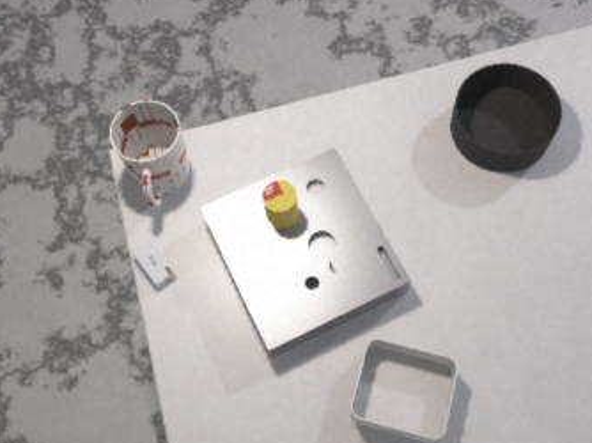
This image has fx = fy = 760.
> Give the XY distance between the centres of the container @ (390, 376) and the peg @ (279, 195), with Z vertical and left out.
245 millimeters
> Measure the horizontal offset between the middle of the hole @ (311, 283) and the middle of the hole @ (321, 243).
49 millimeters
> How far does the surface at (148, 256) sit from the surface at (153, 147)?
151 millimeters
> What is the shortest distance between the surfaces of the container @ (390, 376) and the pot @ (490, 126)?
251 millimeters
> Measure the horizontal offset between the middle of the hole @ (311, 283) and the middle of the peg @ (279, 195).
94 millimeters
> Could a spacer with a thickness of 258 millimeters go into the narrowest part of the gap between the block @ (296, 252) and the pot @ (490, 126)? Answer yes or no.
no
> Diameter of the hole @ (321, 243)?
33 millimeters
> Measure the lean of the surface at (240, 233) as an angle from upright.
90 degrees
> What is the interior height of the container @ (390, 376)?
33 millimeters
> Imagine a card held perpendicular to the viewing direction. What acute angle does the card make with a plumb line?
67 degrees
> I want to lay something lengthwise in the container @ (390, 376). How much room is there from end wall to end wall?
99 millimeters
